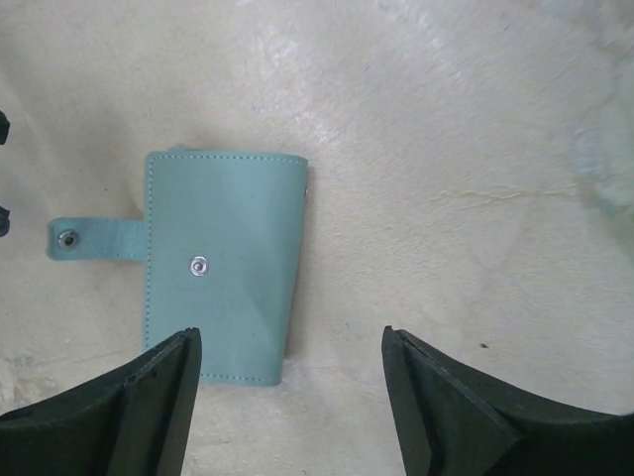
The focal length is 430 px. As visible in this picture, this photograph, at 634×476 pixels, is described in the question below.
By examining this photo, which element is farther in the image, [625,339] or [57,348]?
[57,348]

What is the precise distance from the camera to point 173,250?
7.86 inches

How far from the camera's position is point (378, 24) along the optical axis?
0.209 meters

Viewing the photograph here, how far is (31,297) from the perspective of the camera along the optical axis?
0.243 m

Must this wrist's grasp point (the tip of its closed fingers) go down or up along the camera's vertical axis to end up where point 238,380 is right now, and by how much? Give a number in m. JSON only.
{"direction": "down", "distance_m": 0.028}

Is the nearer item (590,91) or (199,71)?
(590,91)

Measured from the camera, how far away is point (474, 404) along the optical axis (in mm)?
76

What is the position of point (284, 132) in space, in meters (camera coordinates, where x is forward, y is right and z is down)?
(0.217, -0.017, -0.053)

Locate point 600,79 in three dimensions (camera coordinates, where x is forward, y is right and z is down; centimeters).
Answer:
(19.4, 12.5, -7.0)

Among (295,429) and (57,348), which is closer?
(295,429)

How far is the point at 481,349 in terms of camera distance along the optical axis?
204mm

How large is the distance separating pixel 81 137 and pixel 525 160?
23.1 cm

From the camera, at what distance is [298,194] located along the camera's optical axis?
0.656 ft

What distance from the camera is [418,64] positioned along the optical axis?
0.677 ft

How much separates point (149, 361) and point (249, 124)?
147 mm

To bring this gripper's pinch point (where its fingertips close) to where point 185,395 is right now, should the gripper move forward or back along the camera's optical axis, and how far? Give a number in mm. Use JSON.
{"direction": "back", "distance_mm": 27}

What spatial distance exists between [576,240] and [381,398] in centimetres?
11.5

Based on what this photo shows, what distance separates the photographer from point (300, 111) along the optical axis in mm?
216

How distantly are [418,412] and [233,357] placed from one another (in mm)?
114

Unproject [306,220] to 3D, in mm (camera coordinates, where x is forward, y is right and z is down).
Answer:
(216, -6, -9)

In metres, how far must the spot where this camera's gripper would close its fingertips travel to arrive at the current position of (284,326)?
0.054

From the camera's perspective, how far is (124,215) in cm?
23.2

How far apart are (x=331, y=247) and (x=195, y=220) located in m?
0.067

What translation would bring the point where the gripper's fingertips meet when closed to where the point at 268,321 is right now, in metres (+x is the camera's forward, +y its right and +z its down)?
(0.051, -0.013, 0.001)

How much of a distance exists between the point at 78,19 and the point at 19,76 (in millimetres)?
50
